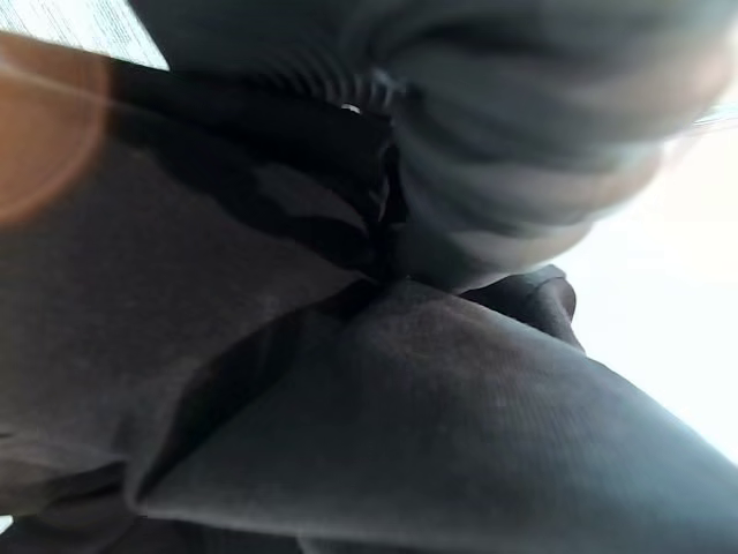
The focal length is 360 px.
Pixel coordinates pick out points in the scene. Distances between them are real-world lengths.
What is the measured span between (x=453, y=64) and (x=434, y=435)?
0.175 ft

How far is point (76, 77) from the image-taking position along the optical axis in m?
0.090

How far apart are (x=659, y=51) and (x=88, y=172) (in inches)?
4.12

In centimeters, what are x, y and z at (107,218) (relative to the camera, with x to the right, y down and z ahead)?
(-5.7, -1.7, 7.7)

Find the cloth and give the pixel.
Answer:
(404,439)

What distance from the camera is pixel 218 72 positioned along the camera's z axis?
84 millimetres

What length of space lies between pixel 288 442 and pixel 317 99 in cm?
7.5

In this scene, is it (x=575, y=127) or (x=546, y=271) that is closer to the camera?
(x=575, y=127)

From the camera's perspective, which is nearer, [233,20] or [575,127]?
[575,127]

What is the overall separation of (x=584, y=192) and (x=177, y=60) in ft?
0.303

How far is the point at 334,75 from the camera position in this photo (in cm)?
7.9

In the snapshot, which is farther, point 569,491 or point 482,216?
point 482,216

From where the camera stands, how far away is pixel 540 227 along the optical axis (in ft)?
0.224

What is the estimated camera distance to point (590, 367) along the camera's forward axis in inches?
2.52

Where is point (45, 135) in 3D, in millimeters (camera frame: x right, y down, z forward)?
(-74, -36, 80)

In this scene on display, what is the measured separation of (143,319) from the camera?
72 millimetres

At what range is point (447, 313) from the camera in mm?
71

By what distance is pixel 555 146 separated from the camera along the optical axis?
0.055 meters
